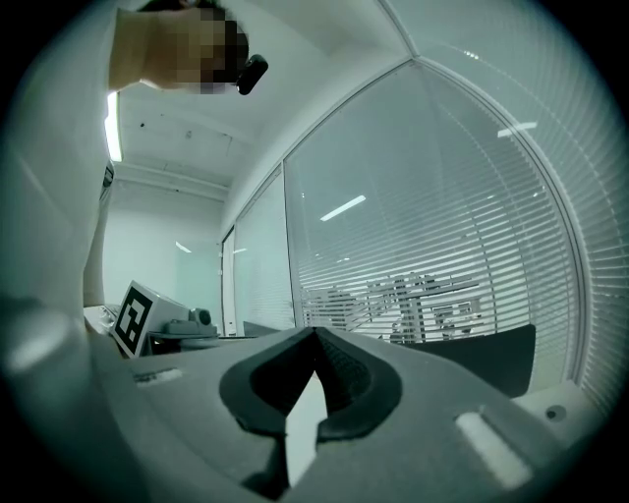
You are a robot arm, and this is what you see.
Looking at this photo, what's the depth of the spot at (x=284, y=274) (meters)?
0.903 m
What is the depth value of the spot at (x=423, y=268) (meters)?
0.424 m
please estimate depth for the spot at (x=323, y=279)
(Unit: meters)
0.698 m
From this vantage point, how far off is the spot at (x=250, y=218) (meters)?
1.419 m
